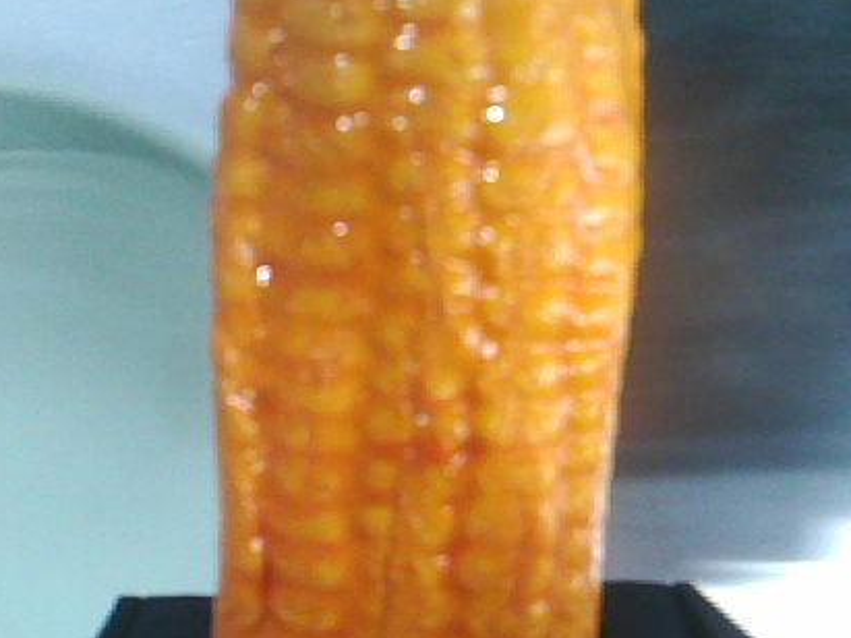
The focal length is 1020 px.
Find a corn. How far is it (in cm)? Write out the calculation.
Location: (425, 208)
Edge pixels: (217, 413), (613, 415)
Apparent span = sqrt((613 - 217)^2 + (415 - 413)^2) = 396 px
Physical span: about 3.6 cm
Depth = focal length * physical span / apparent span = 1020 * 3.6 / 396 = 9.3 cm
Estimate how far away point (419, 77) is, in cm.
8.5
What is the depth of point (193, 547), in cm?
22.1
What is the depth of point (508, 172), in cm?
8.5
